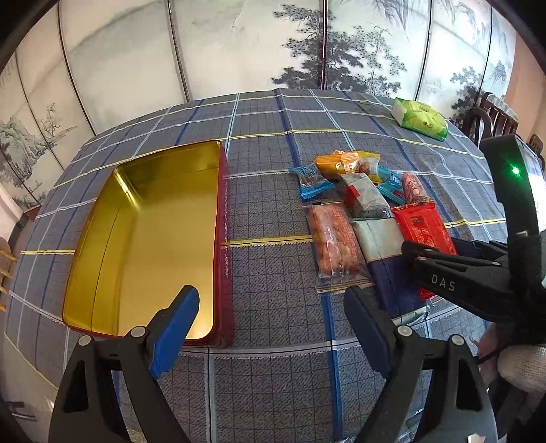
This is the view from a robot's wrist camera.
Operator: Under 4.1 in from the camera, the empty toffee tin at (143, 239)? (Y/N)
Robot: N
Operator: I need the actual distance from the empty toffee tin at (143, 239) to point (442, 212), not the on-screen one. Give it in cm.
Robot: 40.9 cm
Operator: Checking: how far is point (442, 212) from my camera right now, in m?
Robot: 0.229 m
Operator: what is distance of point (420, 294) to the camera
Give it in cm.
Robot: 15.4 cm
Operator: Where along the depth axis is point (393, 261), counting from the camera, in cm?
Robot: 17.7 cm
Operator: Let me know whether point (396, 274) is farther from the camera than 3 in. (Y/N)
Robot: Y
